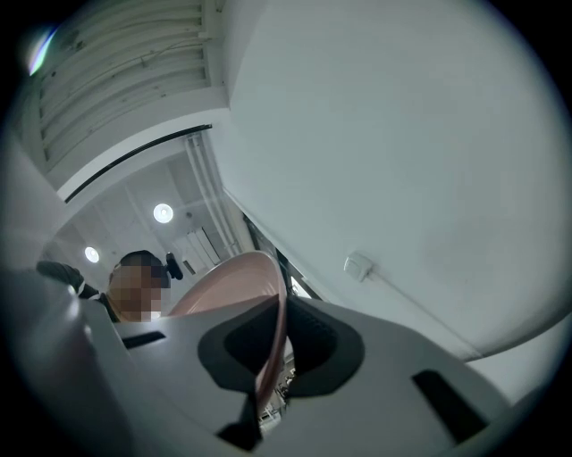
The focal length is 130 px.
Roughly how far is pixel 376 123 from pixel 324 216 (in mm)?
362

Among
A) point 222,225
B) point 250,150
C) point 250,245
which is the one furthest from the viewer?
point 250,245

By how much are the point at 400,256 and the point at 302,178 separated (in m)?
0.454

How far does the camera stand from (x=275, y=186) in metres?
0.781

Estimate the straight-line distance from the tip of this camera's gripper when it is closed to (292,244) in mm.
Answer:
809

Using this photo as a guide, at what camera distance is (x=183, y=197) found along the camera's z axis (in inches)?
123.95

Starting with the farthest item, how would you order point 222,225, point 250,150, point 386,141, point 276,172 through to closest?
point 222,225, point 250,150, point 276,172, point 386,141

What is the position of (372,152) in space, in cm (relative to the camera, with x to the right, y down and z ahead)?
(21.0, -18.9, 27.4)

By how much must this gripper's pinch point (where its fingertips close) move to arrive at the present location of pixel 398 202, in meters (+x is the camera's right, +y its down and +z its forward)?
(0.278, -0.118, 0.165)

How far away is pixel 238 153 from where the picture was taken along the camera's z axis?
110.5cm

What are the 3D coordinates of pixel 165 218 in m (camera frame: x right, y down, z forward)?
(-3.453, -0.304, 3.078)

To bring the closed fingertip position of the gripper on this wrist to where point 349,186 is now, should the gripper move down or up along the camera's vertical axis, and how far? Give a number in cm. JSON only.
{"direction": "up", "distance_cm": 18.3}

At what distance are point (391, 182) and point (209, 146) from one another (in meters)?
3.551

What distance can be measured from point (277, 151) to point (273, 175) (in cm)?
15.2

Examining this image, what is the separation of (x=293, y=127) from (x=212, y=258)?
5.270 meters

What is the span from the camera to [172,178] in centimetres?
275.3

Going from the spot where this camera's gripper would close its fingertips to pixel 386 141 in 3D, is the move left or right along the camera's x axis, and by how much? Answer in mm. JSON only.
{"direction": "right", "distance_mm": 232}

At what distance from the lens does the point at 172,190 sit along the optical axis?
2.903m

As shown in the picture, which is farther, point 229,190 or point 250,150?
point 229,190

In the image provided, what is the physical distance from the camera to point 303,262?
2.830 ft

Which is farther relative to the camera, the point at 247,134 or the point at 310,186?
the point at 247,134

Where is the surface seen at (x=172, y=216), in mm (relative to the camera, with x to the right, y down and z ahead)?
(-3320, -363, 3235)

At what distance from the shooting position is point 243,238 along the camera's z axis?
167.74 inches

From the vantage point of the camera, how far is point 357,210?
388mm

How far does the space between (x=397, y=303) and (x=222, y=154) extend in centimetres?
234.8

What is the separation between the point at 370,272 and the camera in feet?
1.409

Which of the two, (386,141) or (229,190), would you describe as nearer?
(386,141)
